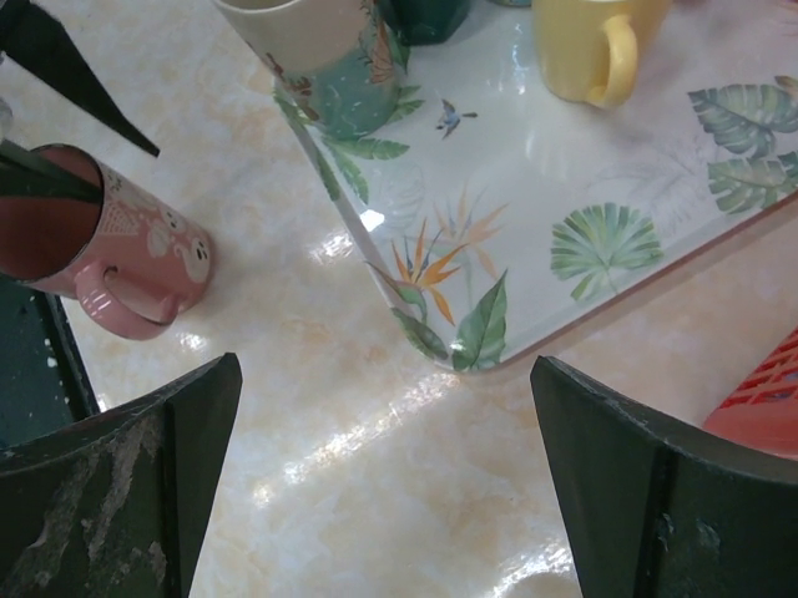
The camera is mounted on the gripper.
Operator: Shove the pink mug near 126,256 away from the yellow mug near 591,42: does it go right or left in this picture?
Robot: Left.
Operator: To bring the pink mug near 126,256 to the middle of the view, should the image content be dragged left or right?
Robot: Right.
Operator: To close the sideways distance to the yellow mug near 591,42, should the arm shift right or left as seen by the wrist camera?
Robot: Right.
